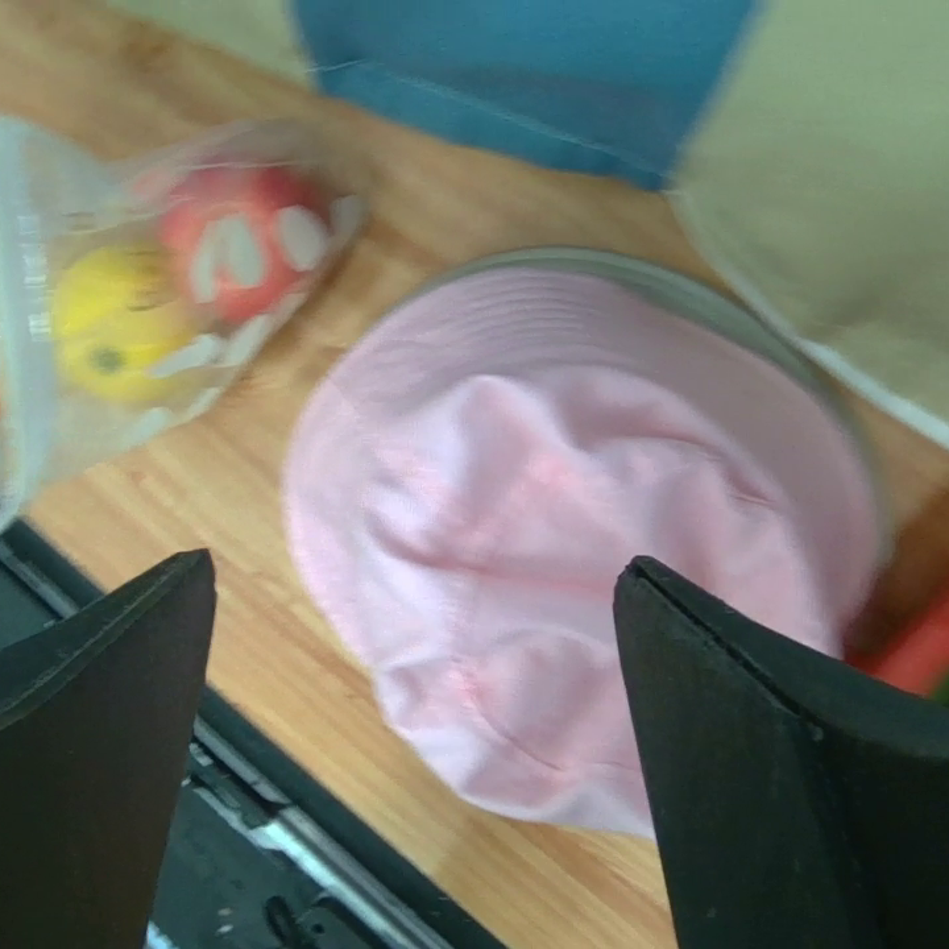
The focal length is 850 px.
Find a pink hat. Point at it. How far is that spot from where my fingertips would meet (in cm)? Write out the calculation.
Where the fingertips would meet: pixel (408, 569), depth ≈ 14.9 cm
Pink hat: pixel (543, 436), depth ≈ 27.6 cm
Ahead = object depth - fingertip depth = 27.6 - 14.9 = 12.7 cm
Right of the fingertips ≈ 4.3 cm
Down from the fingertips ≈ -2.8 cm
Distance = √(ahead² + right² + down²) = √(12.7² + 4.3² + (-2.8)²) = 13.7 cm
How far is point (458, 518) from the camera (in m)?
0.296
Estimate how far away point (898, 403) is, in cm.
34.0
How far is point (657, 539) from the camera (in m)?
0.289
